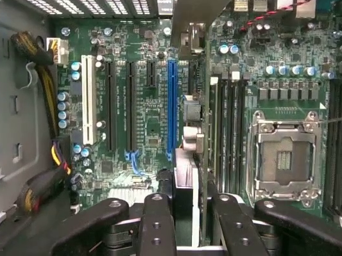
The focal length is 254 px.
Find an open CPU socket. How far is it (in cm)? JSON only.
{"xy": [285, 157], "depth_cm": 25.8}
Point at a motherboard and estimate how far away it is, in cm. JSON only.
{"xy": [151, 122], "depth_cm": 25.6}
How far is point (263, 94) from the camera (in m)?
0.25
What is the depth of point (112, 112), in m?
0.25
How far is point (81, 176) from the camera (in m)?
0.26
